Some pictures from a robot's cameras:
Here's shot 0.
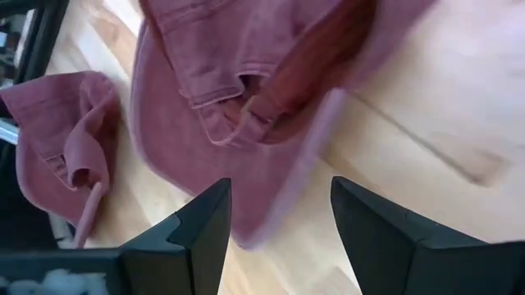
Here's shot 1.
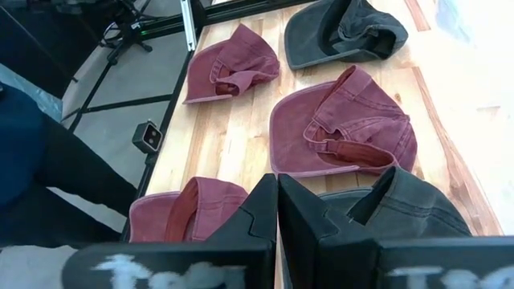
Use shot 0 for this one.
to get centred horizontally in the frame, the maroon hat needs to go right.
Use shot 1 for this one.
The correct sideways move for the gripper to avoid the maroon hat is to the left.
